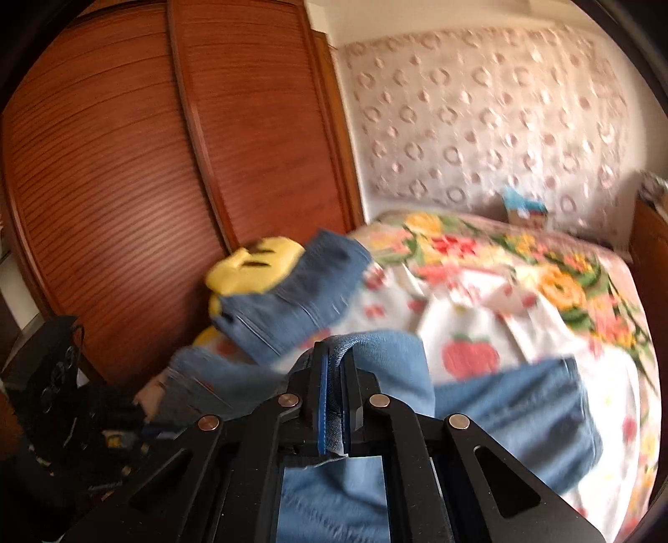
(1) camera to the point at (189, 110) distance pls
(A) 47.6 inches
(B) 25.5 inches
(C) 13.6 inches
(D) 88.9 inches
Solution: (B)
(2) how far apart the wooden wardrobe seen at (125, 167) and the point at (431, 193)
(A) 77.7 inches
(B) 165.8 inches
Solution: (A)
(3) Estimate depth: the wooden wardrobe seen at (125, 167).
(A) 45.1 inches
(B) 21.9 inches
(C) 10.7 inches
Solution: (B)
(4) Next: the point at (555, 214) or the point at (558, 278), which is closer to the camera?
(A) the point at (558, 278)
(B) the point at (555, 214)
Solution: (A)
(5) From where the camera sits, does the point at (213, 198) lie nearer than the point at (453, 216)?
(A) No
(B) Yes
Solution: (B)
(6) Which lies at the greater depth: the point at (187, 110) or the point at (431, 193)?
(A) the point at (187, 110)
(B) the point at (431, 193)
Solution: (B)
